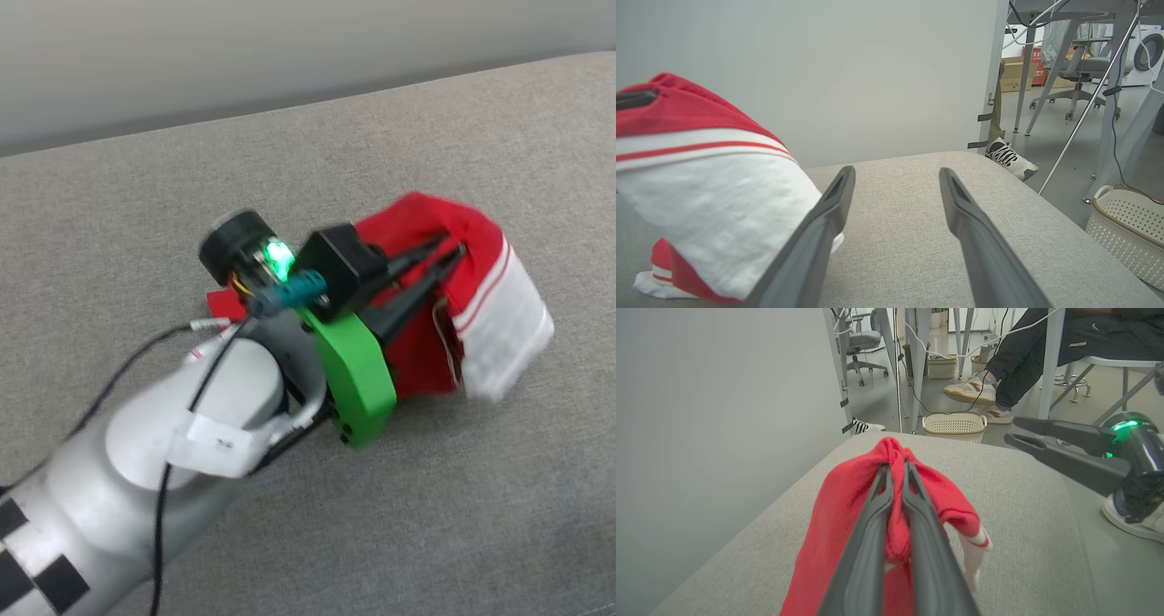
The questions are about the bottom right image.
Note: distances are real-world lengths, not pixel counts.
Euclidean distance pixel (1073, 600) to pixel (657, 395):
26.7 in
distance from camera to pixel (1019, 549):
11.2 in
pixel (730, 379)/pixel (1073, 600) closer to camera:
pixel (1073, 600)
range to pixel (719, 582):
10.2 in
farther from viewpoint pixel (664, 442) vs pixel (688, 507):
pixel (688, 507)
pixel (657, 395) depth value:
13.2 in
